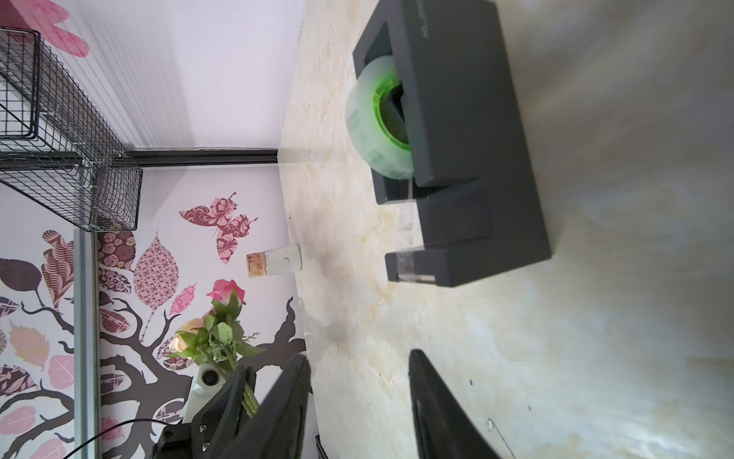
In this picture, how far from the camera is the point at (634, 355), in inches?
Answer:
3.5 in.
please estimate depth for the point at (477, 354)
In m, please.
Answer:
0.153 m.
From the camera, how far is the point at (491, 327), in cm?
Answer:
14.2 cm.
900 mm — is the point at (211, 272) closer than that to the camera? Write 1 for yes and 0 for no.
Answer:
1
